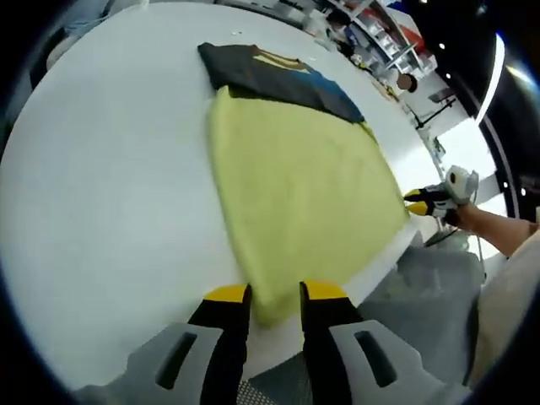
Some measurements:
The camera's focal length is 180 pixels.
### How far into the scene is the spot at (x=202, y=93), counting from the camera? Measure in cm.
16.7 centimeters

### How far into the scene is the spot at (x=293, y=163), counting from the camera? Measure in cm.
18.7 centimeters

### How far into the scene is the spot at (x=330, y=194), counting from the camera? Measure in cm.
19.8 centimeters

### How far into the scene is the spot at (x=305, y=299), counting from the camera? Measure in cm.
8.6 centimeters

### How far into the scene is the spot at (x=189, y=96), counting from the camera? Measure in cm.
15.7 centimeters

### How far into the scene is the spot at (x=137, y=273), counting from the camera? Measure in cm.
8.8 centimeters

